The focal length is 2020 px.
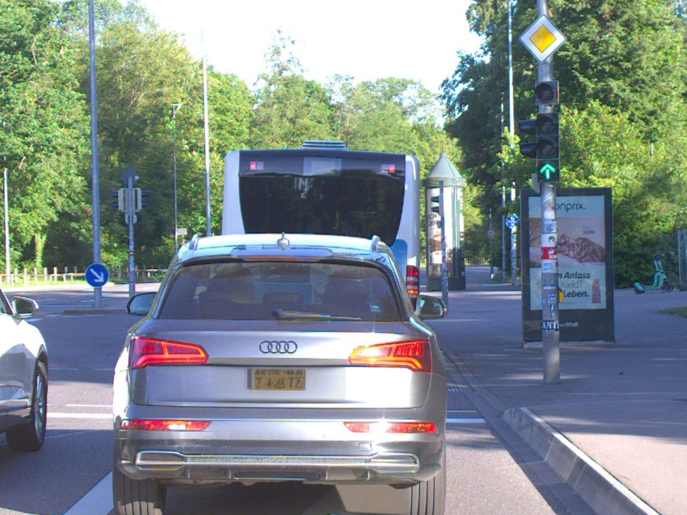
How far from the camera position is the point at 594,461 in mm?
13542

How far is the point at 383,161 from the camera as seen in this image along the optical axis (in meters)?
24.4

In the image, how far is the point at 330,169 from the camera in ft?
82.0

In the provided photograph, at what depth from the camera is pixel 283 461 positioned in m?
10.3

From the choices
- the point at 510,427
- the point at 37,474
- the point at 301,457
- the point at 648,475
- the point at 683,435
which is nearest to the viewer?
the point at 301,457

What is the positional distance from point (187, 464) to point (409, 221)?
48.2 ft

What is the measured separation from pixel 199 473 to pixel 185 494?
2.62 feet

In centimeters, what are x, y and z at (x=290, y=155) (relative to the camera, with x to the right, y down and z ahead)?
(-65, -125, 2485)

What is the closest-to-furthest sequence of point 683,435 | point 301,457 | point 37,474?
point 301,457, point 37,474, point 683,435

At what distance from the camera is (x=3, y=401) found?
43.9 ft

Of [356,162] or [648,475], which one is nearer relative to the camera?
[648,475]

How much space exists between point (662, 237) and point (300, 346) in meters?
61.8

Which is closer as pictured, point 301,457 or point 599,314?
point 301,457

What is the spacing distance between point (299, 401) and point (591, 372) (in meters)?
15.2

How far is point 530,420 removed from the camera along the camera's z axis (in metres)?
18.3

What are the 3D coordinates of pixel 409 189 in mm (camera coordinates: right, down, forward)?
(795, -819, 24278)

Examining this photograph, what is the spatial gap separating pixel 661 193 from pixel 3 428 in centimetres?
6011

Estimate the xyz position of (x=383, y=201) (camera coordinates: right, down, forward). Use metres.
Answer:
(0.49, -0.69, 25.00)

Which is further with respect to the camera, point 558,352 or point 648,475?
point 558,352

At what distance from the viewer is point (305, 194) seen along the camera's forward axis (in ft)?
81.6

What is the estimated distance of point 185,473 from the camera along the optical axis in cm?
1042

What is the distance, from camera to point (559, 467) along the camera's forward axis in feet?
48.4

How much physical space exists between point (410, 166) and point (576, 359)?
4302 mm
